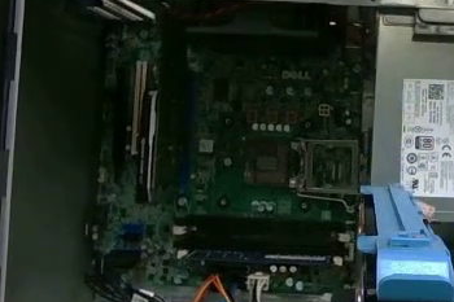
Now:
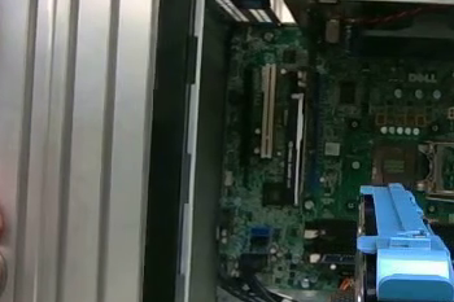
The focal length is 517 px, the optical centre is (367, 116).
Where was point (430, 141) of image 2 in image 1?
[301, 138]
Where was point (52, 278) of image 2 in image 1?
out of view
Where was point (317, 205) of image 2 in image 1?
[190, 201]
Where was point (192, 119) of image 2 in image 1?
[11, 115]
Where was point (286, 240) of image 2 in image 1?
[159, 236]
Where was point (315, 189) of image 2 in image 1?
[188, 186]
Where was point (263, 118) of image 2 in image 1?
[134, 115]
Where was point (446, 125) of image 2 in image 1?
[319, 122]
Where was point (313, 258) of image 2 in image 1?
[180, 254]
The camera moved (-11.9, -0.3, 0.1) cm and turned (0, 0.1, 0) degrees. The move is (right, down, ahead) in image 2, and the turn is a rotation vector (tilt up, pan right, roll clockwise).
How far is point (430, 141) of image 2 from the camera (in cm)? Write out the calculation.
Match in image 1: (301, 138)
Lens distortion: small
With the camera's turn undone = (301, 138) rotated by (0, -0.1, 0) degrees = (300, 138)
Disparity in x = 300 - 430 = -130 px
Pixels from centre = 300 - 367 = -67 px
Depth = (focal length · move right - pixels from centre · move ahead) / disparity = (517 · (-11.9) - (-67) · 0.1) / (-130) = (-6152.3 - (-6.7)) / (-130) = -6145.6 / (-130) = 47.3 cm
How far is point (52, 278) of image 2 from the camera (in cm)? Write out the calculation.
Match in image 1: out of view, so can't triangulate
Estimated depth ≈ 49.0 cm
